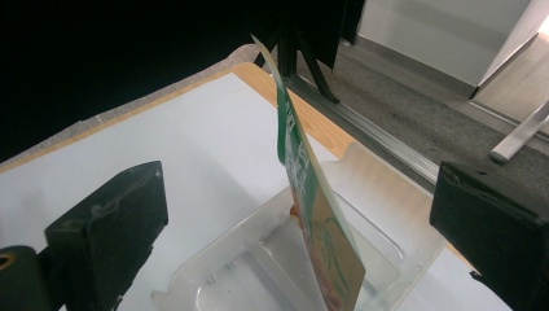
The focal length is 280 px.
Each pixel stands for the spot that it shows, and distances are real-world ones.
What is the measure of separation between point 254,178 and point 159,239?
0.14m

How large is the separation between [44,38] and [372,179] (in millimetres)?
1145

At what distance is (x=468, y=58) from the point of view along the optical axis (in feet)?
4.52

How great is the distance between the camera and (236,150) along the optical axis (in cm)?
41.7

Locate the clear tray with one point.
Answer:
[365,257]

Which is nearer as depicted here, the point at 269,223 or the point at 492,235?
the point at 492,235

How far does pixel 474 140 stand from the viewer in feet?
4.21

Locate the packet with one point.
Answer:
[311,214]

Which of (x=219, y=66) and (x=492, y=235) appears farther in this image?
(x=219, y=66)

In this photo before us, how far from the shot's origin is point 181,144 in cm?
42.6

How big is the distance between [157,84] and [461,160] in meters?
1.43

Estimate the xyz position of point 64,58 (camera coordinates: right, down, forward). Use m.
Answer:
(-0.753, -0.350, 1.003)

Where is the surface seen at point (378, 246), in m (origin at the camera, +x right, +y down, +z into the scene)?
(0.118, 0.101, 0.313)

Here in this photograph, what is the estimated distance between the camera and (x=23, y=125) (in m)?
1.07

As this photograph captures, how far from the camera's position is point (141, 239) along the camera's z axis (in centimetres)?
7.6

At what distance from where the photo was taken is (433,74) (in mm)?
1544

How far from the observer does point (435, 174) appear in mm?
1169

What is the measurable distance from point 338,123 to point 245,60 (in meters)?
0.74

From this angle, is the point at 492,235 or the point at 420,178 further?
the point at 420,178
